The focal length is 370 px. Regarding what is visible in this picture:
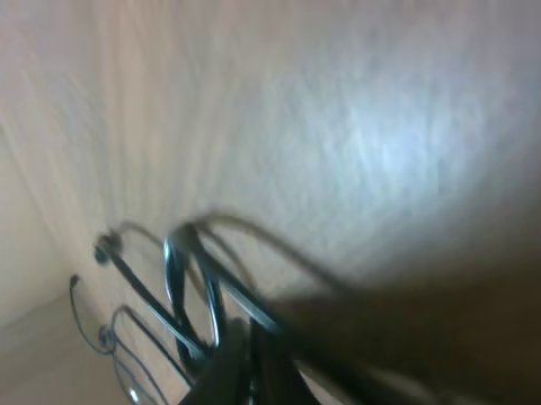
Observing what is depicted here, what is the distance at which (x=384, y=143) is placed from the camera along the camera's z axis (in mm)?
45

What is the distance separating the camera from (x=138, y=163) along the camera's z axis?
0.379 ft

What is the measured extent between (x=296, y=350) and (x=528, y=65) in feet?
0.261

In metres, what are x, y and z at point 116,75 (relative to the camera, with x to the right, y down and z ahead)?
(-0.041, -0.034, 0.096)

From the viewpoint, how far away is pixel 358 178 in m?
0.051

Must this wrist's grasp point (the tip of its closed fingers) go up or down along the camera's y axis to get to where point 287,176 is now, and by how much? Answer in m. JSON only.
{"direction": "up", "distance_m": 0.039}

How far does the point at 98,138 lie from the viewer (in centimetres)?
13.5

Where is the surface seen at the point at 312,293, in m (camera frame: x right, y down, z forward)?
(0.008, 0.018, 0.075)

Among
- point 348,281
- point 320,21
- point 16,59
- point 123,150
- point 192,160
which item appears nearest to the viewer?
point 320,21

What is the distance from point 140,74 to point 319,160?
54mm

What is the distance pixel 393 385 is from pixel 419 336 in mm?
18

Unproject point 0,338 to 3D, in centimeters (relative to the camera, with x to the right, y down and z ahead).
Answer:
(-53.1, 26.7, 69.0)

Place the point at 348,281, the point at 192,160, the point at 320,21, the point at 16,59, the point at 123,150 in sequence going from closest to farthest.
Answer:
the point at 320,21 < the point at 348,281 < the point at 192,160 < the point at 123,150 < the point at 16,59

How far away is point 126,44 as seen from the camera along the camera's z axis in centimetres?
8.3

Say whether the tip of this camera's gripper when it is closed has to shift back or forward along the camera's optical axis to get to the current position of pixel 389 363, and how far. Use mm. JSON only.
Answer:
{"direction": "back", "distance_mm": 27}

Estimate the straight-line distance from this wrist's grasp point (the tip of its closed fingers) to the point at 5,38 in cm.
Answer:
19.5

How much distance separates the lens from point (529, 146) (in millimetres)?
34

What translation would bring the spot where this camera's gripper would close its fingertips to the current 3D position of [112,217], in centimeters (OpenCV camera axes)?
(-7.6, -2.7, 8.6)

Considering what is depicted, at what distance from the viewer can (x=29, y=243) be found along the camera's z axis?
0.564 meters

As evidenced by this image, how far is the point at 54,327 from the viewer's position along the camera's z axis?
0.730m

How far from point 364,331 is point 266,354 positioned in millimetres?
19

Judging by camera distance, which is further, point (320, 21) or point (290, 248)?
point (290, 248)

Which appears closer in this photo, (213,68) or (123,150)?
(213,68)

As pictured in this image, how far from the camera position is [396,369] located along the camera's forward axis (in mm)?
67

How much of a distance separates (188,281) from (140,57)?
3.06 inches

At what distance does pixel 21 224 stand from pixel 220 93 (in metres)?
0.577

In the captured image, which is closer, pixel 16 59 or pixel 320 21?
pixel 320 21
